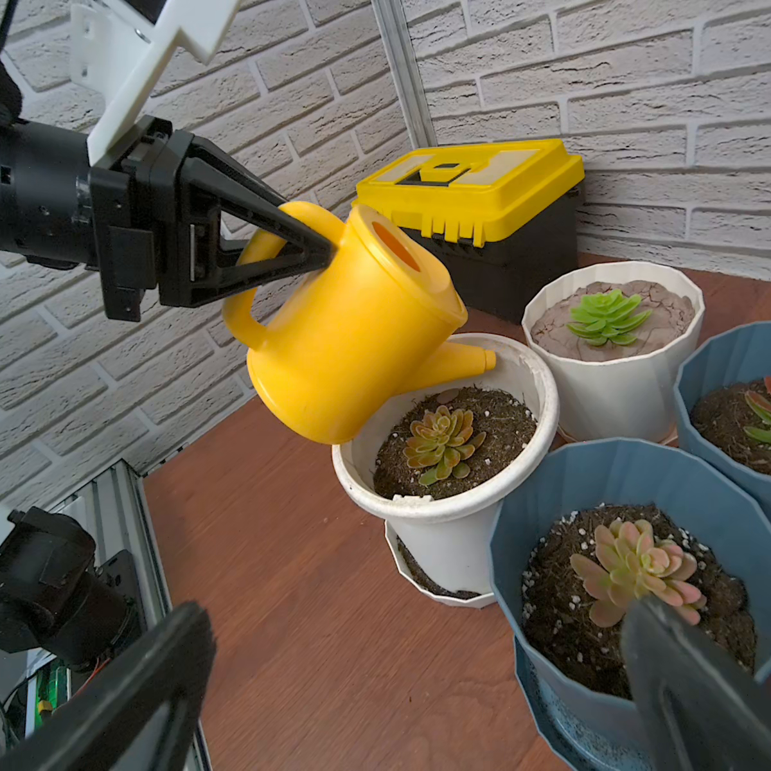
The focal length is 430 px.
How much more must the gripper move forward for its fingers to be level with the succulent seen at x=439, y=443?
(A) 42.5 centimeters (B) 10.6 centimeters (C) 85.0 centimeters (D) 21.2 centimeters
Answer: D
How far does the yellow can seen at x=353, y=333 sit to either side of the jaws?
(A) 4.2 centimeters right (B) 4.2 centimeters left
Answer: B
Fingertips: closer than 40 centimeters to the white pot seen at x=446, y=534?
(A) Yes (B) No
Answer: A
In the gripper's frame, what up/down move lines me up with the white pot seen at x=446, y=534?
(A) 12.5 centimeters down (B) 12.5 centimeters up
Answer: A
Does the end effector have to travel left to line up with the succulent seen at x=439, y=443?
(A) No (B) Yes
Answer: A
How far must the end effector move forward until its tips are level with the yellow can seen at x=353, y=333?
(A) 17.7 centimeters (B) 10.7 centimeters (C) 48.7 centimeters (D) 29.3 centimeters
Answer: A
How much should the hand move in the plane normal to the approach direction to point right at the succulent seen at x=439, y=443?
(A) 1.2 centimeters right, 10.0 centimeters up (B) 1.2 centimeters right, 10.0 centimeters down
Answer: B
